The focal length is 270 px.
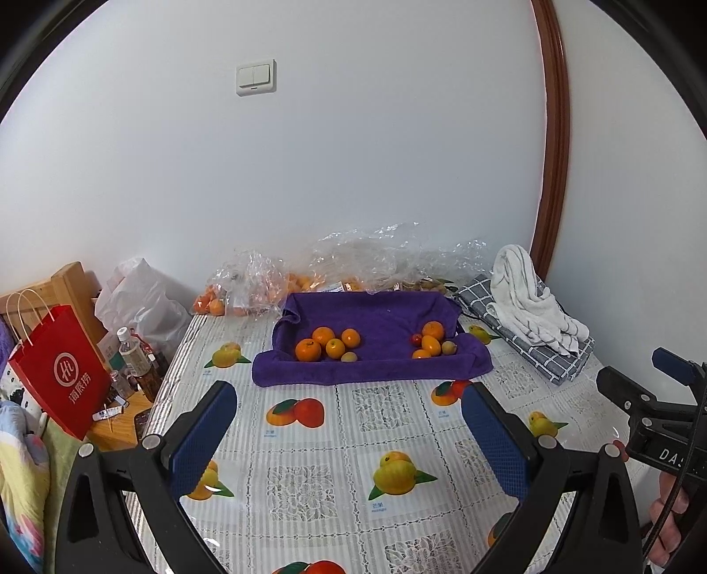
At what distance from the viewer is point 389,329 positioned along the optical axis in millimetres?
522

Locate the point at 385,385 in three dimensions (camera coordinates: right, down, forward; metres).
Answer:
(0.057, 0.123, 0.409)

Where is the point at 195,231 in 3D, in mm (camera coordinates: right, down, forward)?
(-385, -188, 585)

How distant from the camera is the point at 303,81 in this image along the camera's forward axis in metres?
0.434

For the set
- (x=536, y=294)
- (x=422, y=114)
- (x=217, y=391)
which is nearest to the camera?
(x=217, y=391)

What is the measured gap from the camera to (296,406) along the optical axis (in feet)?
1.224

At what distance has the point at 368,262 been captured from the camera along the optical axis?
0.621 metres

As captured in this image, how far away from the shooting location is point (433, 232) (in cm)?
65.4

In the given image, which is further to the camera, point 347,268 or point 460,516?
point 347,268

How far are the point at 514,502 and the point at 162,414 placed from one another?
0.515m

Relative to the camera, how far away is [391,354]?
462mm

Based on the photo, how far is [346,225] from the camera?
62.5 centimetres

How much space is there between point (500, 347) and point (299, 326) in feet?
1.317

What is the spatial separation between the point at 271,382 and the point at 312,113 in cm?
54.6

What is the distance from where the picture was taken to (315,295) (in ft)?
1.846

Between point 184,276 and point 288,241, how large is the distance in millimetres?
313

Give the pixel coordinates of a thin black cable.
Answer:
(676, 486)

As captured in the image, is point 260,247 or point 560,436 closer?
point 560,436
